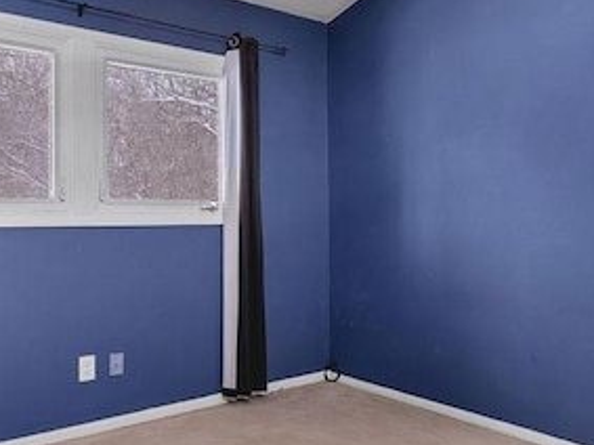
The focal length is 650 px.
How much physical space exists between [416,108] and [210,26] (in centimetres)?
129

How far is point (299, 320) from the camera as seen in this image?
4.22 m

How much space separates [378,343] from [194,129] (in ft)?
5.67

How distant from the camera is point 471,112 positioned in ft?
11.3

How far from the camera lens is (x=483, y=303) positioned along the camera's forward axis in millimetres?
3387

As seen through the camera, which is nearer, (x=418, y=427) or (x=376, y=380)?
(x=418, y=427)

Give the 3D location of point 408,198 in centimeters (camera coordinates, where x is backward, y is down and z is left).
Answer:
(-380, -14, -66)

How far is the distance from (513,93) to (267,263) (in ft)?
5.75

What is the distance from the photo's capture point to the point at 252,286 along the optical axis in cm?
379

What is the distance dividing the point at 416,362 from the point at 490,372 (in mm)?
519

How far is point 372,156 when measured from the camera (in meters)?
4.03

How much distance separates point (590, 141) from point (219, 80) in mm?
2069

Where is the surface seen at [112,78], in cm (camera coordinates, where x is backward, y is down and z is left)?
(-342, -77, 98)

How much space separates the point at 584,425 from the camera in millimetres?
2939

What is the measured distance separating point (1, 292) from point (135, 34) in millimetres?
1493

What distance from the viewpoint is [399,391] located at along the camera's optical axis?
3890mm

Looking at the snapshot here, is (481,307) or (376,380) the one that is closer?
(481,307)

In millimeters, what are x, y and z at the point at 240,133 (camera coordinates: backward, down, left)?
(-3763, -523, 329)

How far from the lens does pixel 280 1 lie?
400 centimetres

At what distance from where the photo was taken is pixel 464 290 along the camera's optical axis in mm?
3491

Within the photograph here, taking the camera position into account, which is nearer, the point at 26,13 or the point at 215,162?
the point at 26,13
